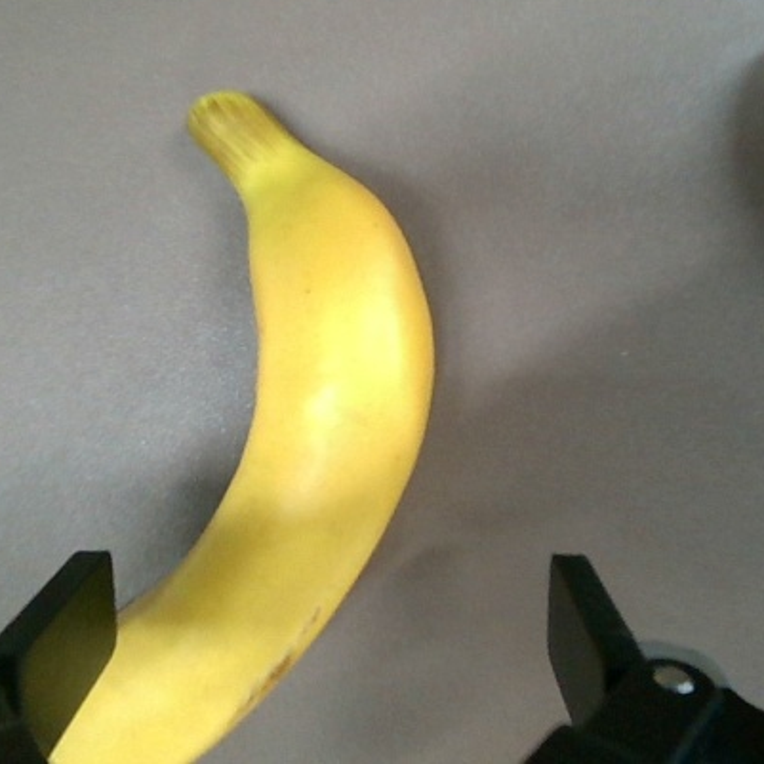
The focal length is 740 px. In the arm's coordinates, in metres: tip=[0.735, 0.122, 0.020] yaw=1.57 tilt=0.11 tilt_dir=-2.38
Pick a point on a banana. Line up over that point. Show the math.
Banana: at (315, 422)
Going straight down, the gripper lands at: (331, 594)
Offset right in the image: about -0.001 m
Offset up in the image: about 0.041 m
Image right, in the arm's axes = (cos(yaw), sin(yaw)) = (cos(1.57), sin(1.57)) = (0.001, 1.000)
Image up, in the arm's axes = (-sin(yaw), cos(yaw)) = (-1.000, 0.001)
Move = offset right * image right + offset up * image up = -0.001 * (0.001, 1.000) + 0.041 * (-1.000, 0.001) = (-0.041, -0.001) m
Goal = tip + move = (0.735, 0.122) + (-0.041, -0.001) = (0.694, 0.121) m
Distance to move = sqrt((-0.041)^2 + (-0.001)^2) = 0.041 m
Lined up before the move (within 0.02 m)? 0.041 >= 0.02, so no
